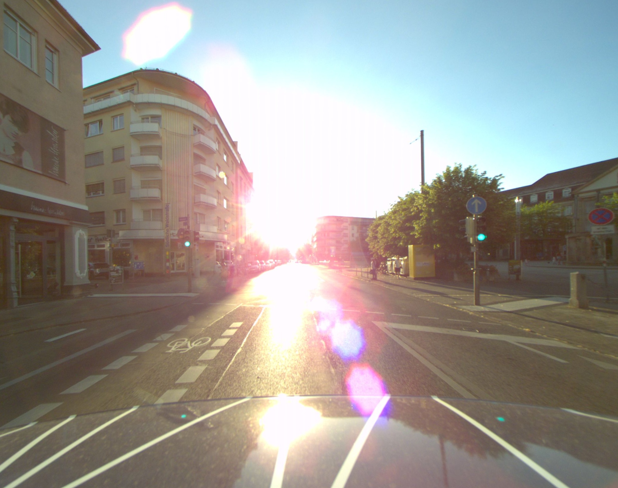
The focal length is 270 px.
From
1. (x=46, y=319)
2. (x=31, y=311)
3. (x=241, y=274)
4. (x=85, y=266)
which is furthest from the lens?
(x=241, y=274)

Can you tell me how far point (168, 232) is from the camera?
843 inches

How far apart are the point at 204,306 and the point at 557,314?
11.5m

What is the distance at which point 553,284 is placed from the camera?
15754mm

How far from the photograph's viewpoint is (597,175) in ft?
246

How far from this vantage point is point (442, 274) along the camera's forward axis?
18.4 meters

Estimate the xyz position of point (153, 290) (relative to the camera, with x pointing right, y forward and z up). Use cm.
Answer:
(-887, 1471, -268)

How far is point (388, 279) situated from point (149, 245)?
23534mm

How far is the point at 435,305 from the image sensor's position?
34.5 feet

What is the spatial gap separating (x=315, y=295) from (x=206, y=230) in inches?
774

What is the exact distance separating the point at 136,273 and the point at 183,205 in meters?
8.07

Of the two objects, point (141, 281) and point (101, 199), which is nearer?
point (141, 281)

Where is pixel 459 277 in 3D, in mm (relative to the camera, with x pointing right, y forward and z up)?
(9292, 17010, -2099)

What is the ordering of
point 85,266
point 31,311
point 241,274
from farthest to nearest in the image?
1. point 241,274
2. point 85,266
3. point 31,311

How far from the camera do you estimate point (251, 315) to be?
804cm

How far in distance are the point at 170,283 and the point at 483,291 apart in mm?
18945

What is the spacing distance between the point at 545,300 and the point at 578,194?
8936 centimetres

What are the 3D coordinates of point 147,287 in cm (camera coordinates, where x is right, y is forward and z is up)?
(-991, 1576, -268)

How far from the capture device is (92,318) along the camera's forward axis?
767 centimetres

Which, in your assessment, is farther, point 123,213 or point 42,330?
point 123,213

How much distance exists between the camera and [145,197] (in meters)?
24.8

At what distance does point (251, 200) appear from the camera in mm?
48773

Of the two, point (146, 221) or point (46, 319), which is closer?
point (46, 319)
